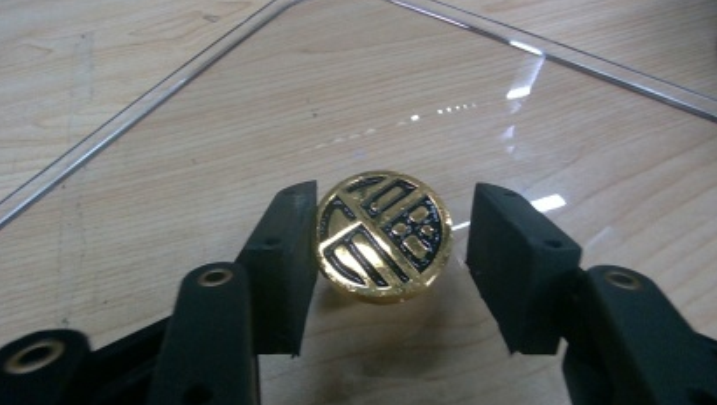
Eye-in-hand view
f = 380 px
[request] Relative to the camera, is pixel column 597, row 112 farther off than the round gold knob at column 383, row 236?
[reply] Yes
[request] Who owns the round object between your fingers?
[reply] I can't tell who owns it from the photo.
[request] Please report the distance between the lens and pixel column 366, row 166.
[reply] 139 mm
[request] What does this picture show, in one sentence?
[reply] It shows a round, shiny gold piece with a black-filled design between the black fingers of my gripper, over a light wood-grain surface.
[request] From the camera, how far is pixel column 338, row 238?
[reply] 79 mm
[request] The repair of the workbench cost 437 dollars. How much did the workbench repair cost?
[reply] The repair cost 437 dollars.
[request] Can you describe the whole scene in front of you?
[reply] A round gold object with a raised pattern and black recesses sits between my two dark gripper fingers. Below it is a light wood-grain surface, with shiny, clear straight edges running across it and bright reflections showing.
